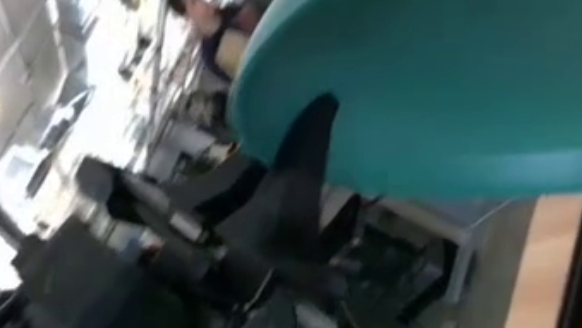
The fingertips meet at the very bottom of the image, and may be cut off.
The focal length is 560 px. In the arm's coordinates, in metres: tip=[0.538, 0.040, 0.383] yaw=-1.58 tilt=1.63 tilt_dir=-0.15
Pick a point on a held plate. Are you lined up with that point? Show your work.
Held plate: pixel (531, 54)
Spot straight below the gripper: right of the picture
Error right in the picture ≈ 0.082 m, after correcting for the viewing angle (in raw pixels, the point is left of the landing spot)
Error up in the picture ≈ 0.088 m
Picture right, in the arm's axes = (cos(yaw), sin(yaw)) = (cos(-1.58), sin(-1.58)) = (-0.009, -1.000)
Picture up, in the arm's axes = (-sin(yaw), cos(yaw)) = (1.000, -0.009)
Move = error right × picture right + error up × picture up = 0.082 × (-0.009, -1.000) + 0.088 × (1.000, -0.009) = (0.087, -0.083) m
Target = tip + move = (0.538, 0.040) + (0.087, -0.083) = (0.625, -0.043) m
Distance to move = √(0.087² + (-0.083)²) = 0.120 m
Lined up (within 0.02 m)? 0.120 ≥ 0.02, so no
